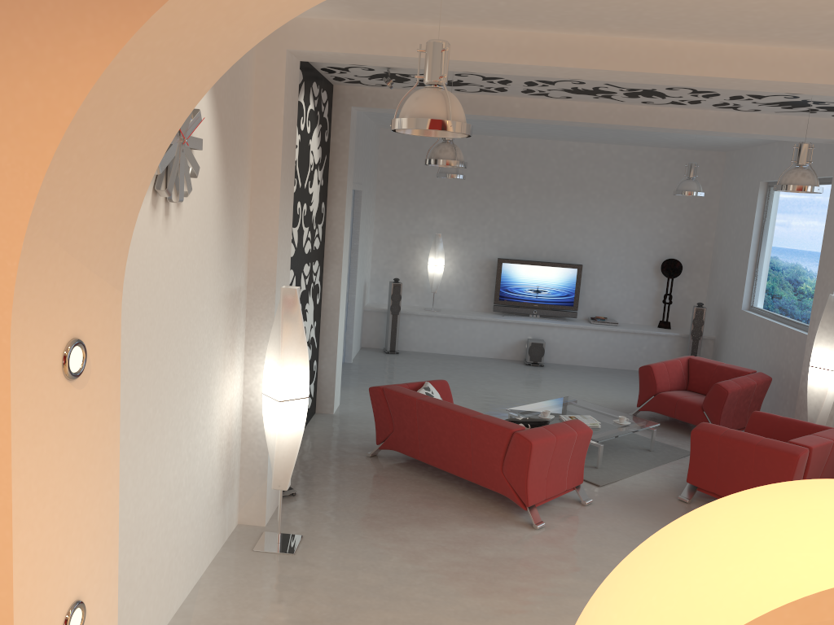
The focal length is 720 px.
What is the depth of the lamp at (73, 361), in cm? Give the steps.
Edges: (77, 337), (72, 379)
Physical size ≈ 10.4 cm
Size in the image = √((77 − 72)² + (379 − 337)²) = 42 px
Depth = focal length × physical size / size in the image = 720 × 10.4 / 42 = 178.3 cm
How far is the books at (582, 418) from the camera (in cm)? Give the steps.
Edges: (559, 415), (600, 425)
Physical size ≈ 43.0 cm
Size in the image = √((600 − 559)² + (425 − 415)²) = 42 px
Depth = focal length × physical size / size in the image = 720 × 43.0 / 42 = 737.1 cm
